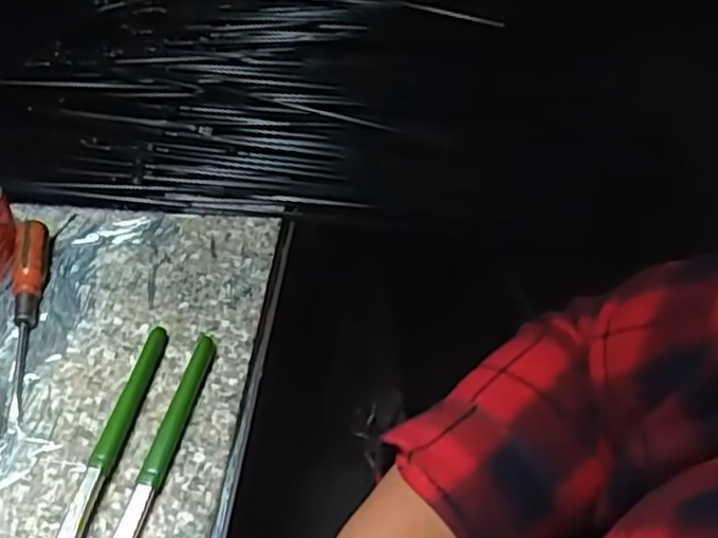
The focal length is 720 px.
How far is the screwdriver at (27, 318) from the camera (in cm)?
45.4
